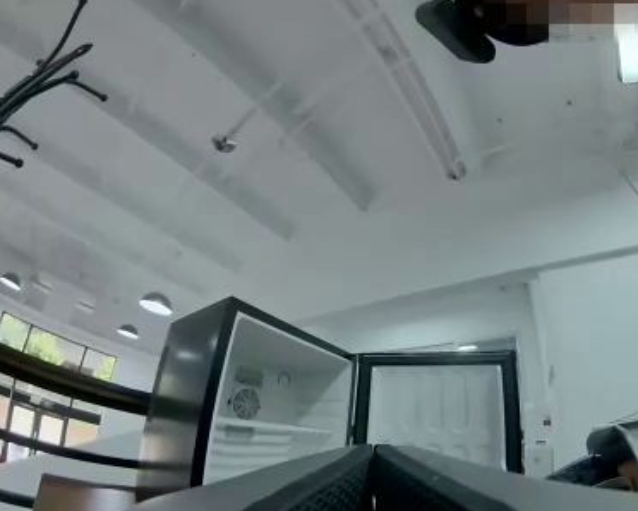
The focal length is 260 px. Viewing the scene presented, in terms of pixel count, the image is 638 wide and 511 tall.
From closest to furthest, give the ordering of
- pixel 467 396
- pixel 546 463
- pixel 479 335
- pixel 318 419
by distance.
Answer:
pixel 467 396 < pixel 318 419 < pixel 546 463 < pixel 479 335

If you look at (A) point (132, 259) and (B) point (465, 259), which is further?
(A) point (132, 259)

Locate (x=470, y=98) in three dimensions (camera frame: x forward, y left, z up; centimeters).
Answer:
(224.0, -139.8, 165.4)

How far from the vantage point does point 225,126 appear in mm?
3075

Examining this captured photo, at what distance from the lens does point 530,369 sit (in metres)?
2.435

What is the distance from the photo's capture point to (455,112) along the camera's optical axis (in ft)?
7.777

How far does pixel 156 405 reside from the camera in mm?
647

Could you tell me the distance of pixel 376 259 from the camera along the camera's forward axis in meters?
3.135

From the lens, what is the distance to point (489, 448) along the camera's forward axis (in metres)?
0.471

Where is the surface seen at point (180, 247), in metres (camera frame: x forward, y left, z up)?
(4.567, 2.436, 0.208)

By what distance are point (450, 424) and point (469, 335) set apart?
3.189 m

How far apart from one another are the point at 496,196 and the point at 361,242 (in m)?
1.747

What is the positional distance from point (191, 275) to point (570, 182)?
20.015ft

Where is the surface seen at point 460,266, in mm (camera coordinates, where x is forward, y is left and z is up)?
(2309, -1368, -62)

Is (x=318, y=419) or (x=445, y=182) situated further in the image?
(x=445, y=182)

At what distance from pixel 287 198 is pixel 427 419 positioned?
3.626 m

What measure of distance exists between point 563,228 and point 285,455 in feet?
8.933

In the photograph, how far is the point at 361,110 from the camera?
2.741 metres

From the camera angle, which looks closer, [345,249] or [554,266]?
[554,266]

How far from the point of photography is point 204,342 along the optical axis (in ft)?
1.896

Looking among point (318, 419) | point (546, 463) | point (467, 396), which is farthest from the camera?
point (546, 463)

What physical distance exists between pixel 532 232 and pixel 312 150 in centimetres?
252.4

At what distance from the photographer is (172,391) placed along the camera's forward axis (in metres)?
0.598
